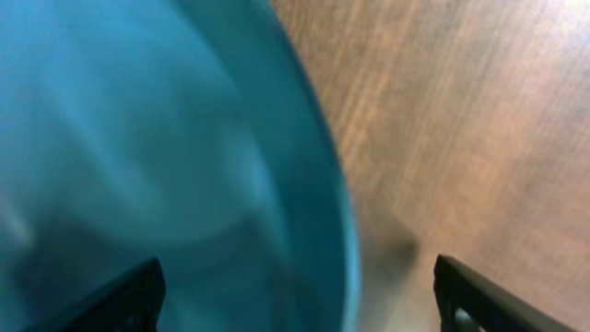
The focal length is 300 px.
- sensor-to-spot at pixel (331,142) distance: 10.2 cm.
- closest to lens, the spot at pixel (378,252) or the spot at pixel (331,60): The spot at pixel (331,60).
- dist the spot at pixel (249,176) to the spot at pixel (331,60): 5.0 cm.
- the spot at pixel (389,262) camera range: 11.3 cm.
